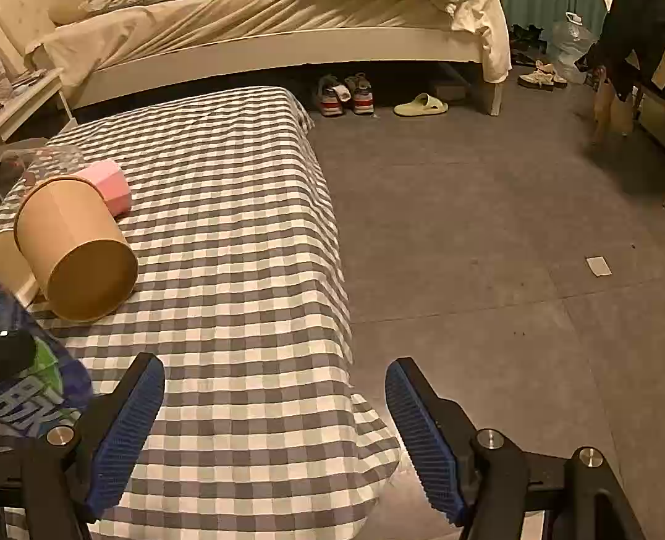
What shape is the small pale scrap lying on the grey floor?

Roughly rectangular

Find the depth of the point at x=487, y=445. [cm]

7.5 centimeters.

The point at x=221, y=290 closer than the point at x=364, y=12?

Yep.

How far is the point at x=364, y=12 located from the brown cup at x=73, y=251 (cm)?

137.6 centimeters.

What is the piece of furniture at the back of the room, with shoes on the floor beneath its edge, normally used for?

It is a bed, which is normally used for sleeping or resting.

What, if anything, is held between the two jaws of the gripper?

Nothing is held between the gripper's jaws.

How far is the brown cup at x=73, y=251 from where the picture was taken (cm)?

19.8 centimeters.

